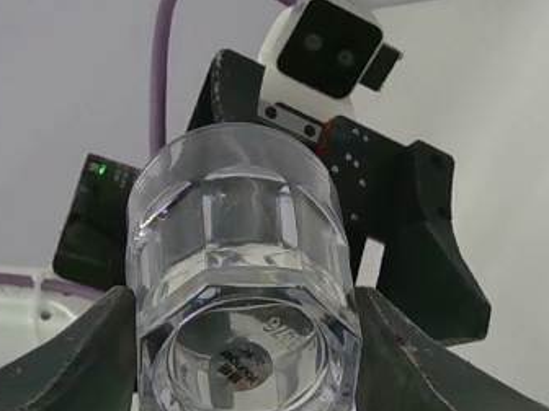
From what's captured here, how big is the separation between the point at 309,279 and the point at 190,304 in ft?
0.076

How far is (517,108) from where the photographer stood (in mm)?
650

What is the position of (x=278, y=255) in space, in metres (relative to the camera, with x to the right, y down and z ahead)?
(0.001, 0.010, 0.125)

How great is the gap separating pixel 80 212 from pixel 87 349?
22.4 cm

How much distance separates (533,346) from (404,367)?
434mm

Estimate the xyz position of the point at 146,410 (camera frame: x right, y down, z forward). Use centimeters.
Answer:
(-2.6, 4.1, 12.8)

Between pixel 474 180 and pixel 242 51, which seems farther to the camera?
pixel 242 51

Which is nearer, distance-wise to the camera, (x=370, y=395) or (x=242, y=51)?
(x=370, y=395)

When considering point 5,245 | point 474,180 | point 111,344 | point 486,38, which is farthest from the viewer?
point 5,245

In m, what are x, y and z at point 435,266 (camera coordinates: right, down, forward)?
(0.058, 0.022, 0.231)

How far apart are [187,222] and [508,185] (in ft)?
1.715

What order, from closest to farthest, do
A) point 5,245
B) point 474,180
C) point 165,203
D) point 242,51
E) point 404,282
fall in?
point 165,203, point 404,282, point 474,180, point 5,245, point 242,51

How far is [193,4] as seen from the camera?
0.916 m

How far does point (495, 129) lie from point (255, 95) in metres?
0.458

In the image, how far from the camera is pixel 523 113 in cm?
64.0

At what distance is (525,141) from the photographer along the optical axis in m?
0.617

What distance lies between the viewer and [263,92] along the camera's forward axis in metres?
0.303

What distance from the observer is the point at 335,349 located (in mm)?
125

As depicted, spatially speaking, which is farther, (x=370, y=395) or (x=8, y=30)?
(x=8, y=30)

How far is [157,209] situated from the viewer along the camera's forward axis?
0.462ft

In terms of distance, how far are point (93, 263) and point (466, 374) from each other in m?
0.263

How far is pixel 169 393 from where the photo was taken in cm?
12.6

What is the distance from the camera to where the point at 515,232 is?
56.1 cm
